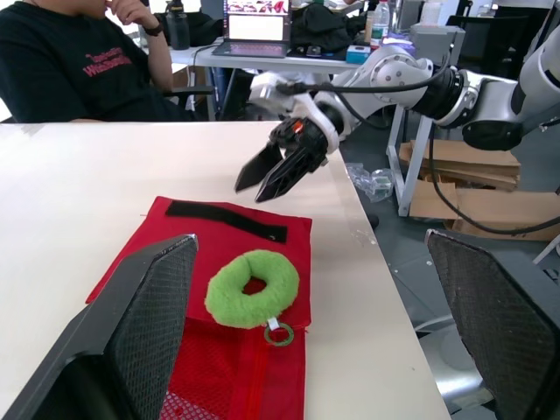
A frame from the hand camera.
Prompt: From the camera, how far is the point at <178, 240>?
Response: Approximately 9.0 centimetres.

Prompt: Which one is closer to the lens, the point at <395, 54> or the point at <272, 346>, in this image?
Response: The point at <272, 346>.

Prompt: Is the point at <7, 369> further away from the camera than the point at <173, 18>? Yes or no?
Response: No.

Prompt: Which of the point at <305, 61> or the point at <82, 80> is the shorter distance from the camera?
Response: The point at <82, 80>.

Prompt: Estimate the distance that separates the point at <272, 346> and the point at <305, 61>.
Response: Approximately 110.8 centimetres.

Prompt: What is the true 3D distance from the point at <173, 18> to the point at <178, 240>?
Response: Approximately 137.9 centimetres.

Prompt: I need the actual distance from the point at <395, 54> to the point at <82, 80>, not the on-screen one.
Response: Approximately 80.6 centimetres.

